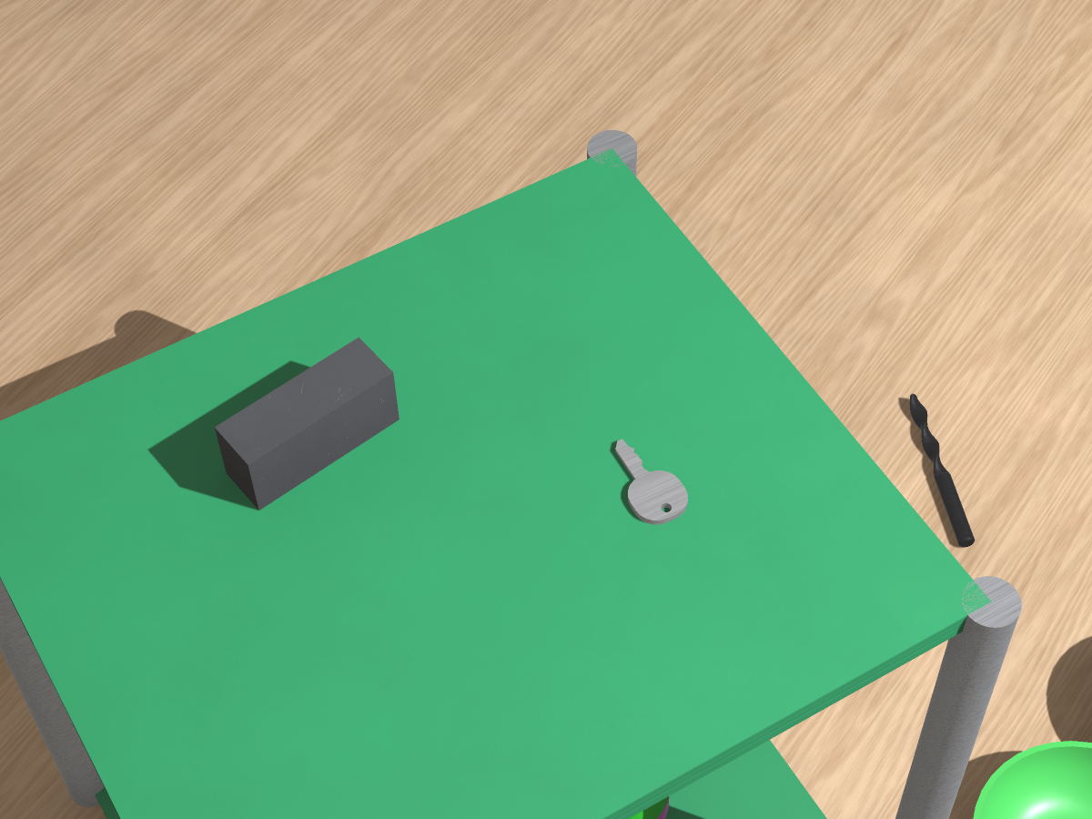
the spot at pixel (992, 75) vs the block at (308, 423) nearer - The block at (308, 423).
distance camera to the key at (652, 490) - 76 centimetres.
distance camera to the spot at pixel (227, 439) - 74 centimetres.
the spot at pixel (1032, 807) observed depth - 100 centimetres.
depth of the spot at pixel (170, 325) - 120 centimetres.
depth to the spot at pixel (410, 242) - 84 centimetres.
